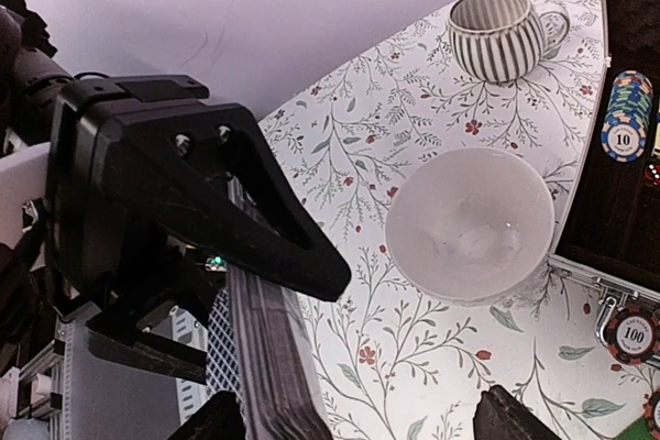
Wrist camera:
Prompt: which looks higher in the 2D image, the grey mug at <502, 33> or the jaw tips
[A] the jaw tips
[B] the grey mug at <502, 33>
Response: [B]

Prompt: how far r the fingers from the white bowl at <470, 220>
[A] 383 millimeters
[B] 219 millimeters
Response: [B]

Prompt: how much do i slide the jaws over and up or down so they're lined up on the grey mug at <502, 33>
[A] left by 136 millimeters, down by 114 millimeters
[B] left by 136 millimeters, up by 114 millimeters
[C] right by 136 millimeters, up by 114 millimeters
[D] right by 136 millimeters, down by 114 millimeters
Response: [C]

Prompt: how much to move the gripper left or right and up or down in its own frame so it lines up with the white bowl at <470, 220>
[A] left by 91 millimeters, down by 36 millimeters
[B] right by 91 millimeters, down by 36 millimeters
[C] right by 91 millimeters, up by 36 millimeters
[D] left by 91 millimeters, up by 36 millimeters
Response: [B]

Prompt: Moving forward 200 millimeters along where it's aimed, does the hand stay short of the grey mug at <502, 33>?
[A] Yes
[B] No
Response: [A]

